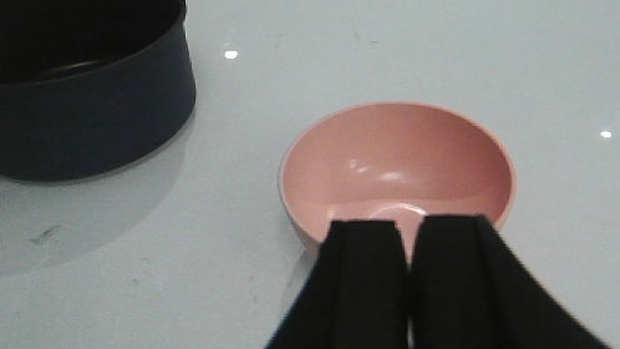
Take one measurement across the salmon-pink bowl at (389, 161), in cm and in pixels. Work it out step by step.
Actual size: about 13.4 cm
Edges: (279, 180), (514, 180)
Size in the image = 514 - 279 = 235 px
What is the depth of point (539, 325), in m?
0.077
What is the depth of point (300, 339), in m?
0.078
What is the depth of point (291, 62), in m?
0.548
